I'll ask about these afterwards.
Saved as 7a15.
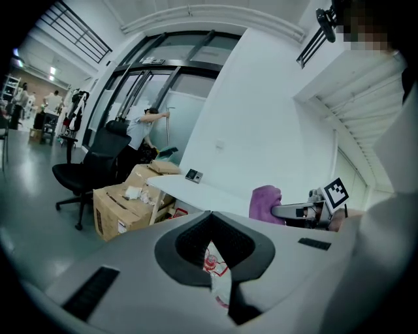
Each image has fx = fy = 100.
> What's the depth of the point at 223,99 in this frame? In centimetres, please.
115.4
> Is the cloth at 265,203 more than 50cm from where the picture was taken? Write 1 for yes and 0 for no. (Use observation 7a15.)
0
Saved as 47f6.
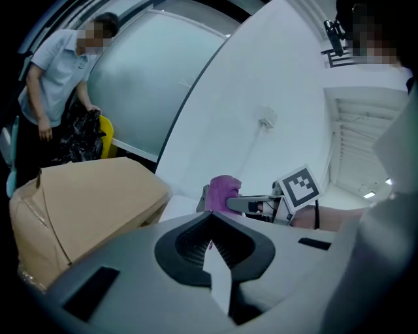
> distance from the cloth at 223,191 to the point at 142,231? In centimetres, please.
19.7
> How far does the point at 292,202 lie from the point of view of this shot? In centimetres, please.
12.9
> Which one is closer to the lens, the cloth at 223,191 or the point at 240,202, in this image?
point at 240,202
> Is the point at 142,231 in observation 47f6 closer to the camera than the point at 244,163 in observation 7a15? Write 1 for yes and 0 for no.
1
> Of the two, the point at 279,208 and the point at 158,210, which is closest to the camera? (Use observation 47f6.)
point at 279,208
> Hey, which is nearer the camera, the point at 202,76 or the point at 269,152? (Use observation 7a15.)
point at 269,152
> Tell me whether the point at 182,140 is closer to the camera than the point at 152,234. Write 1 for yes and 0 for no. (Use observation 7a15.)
0
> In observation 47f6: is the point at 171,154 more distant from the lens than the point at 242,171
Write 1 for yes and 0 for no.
0
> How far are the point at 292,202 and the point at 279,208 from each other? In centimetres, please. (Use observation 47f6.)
2.4
